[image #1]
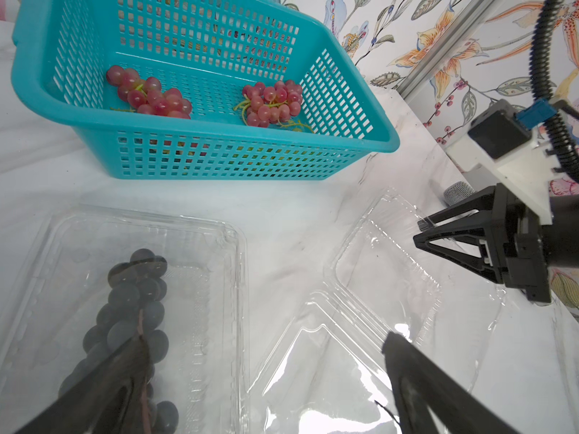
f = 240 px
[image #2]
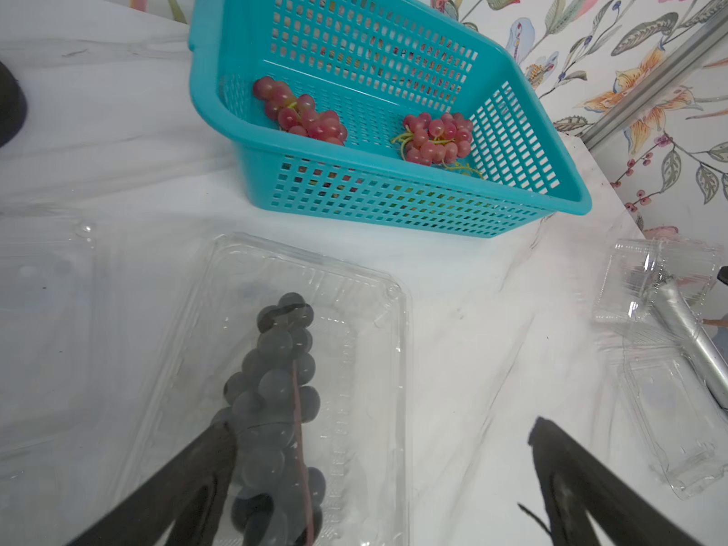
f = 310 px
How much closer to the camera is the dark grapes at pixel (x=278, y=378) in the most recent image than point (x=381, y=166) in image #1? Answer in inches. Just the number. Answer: 11.7
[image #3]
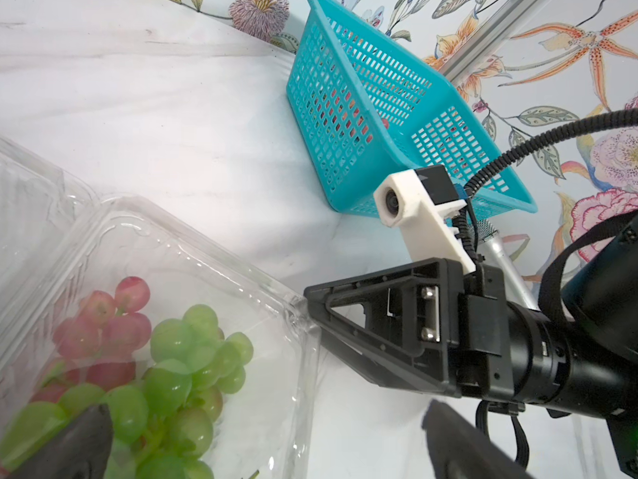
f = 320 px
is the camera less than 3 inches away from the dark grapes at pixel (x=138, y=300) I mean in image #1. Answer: no
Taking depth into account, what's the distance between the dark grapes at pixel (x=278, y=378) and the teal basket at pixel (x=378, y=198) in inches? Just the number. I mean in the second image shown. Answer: 5.9
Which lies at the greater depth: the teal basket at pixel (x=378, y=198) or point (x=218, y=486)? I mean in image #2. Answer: teal basket at pixel (x=378, y=198)
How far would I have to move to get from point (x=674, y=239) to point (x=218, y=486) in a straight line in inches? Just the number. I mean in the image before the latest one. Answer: 32.2
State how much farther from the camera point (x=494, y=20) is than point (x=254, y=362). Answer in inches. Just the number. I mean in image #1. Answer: 14.3
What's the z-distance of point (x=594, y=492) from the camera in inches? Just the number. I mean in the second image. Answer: 2.6
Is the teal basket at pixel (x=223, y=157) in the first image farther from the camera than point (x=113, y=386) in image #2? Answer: yes
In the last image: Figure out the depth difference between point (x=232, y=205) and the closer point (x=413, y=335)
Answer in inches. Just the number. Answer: 3.9
